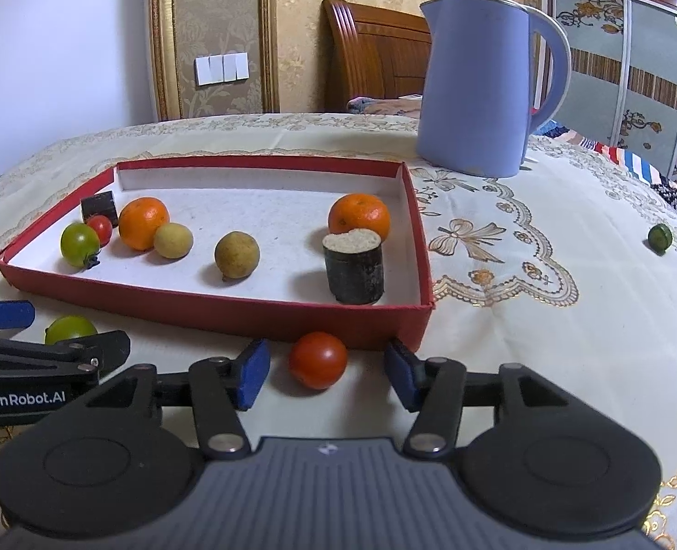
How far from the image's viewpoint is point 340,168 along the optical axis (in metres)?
0.31

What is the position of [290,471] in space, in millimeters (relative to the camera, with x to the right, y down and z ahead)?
(-8, 33, 51)

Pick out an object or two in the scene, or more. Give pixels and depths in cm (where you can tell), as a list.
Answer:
- loose red tomato [318, 359]: 13.8 cm
- red-walled tray [226, 319]: 16.6 cm
- loose green tomato [70, 329]: 13.8 cm
- blue kettle [479, 89]: 33.7 cm
- small green fruit [660, 237]

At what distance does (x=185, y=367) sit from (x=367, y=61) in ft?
4.25

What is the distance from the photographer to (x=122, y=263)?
8.90 inches

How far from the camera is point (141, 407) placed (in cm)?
6.6

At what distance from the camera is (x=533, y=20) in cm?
28.6

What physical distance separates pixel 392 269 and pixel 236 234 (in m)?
0.10

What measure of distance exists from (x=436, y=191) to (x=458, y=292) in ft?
0.51

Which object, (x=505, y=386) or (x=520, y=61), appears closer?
(x=505, y=386)

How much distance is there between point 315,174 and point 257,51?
0.90m

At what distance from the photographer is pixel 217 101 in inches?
36.59

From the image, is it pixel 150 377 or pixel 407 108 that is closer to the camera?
pixel 150 377

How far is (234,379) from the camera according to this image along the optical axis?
92mm

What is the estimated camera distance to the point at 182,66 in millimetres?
795

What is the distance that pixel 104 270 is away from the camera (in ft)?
0.72

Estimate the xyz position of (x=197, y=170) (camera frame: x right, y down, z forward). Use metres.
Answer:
(-0.143, -0.106, 0.317)

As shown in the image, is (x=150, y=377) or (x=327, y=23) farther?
(x=327, y=23)
